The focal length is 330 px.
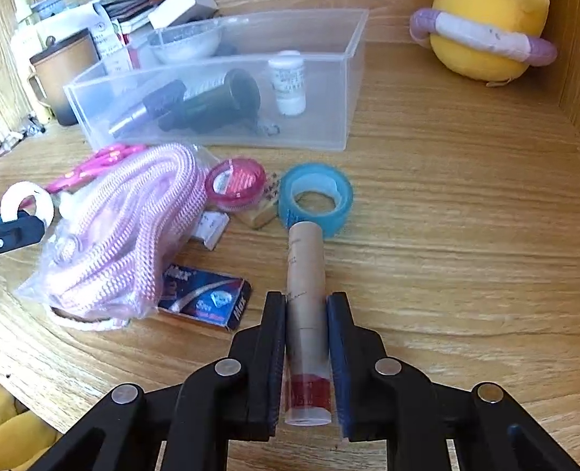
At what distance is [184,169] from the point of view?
0.182m

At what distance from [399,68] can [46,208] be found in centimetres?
37.0

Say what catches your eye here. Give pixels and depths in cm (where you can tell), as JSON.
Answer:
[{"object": "pink tin", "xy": [235, 182], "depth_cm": 18.6}, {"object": "red band", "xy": [308, 392]}, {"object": "small dark box", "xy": [205, 301], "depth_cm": 15.2}]

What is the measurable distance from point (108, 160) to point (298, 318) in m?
0.227

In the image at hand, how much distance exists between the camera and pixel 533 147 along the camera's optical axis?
0.687 ft

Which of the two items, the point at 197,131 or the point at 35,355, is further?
the point at 197,131

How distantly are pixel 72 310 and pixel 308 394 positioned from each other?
4.47 inches

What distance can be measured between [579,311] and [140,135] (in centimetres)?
34.4

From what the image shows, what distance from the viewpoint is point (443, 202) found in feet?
0.604

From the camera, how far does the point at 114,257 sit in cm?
14.6

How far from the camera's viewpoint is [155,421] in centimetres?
6.6

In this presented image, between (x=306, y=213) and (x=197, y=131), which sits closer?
(x=306, y=213)

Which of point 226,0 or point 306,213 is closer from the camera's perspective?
point 306,213

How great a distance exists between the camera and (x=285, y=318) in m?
0.118

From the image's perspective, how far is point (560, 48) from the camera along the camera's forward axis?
218mm

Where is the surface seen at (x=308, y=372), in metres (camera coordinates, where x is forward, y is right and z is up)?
(0.101, 0.006, -0.044)

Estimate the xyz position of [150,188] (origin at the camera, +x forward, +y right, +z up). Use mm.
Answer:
(183, -83, 27)

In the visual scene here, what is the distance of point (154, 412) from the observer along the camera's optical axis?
68mm
